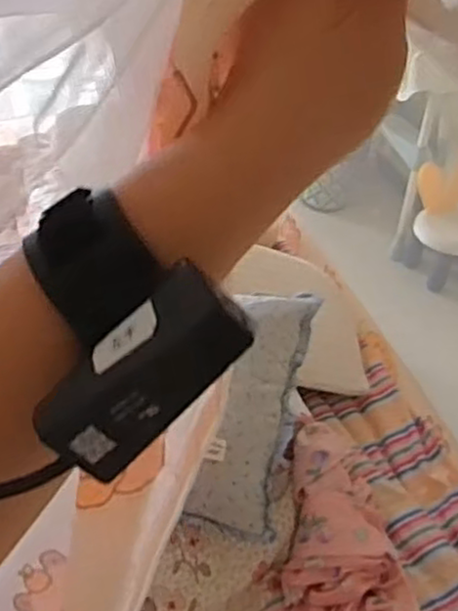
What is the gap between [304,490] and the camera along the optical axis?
1.15 metres

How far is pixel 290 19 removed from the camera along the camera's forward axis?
23.0cm

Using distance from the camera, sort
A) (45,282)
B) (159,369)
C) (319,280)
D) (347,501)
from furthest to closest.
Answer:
(319,280) > (347,501) > (45,282) > (159,369)

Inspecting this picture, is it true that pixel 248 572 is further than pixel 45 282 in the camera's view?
Yes

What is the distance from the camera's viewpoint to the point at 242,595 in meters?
1.10

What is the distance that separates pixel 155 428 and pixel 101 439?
17 millimetres

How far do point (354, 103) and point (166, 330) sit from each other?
10.6 centimetres

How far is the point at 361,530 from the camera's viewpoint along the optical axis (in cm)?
111.4

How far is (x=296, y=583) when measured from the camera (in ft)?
3.67

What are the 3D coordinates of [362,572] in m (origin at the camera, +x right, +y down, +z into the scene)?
(0.204, 0.405, 1.079)

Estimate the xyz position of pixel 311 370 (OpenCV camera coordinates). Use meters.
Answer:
(0.169, 0.132, 1.449)

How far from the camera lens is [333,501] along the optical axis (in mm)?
1126

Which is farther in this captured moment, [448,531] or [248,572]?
[448,531]

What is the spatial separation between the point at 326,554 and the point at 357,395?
0.40 meters

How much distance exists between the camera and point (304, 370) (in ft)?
4.75

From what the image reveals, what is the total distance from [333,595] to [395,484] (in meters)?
0.28

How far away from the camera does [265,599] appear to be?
3.668ft

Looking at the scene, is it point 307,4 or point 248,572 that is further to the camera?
point 248,572

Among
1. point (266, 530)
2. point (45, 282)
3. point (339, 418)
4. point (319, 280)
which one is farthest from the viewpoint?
point (319, 280)

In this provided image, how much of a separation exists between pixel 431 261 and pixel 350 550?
6.042ft

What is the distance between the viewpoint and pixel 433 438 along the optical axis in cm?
133.7

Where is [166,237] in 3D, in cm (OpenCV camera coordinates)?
(-2.1, -2.3, 23.7)

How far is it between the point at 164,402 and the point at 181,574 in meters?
0.96
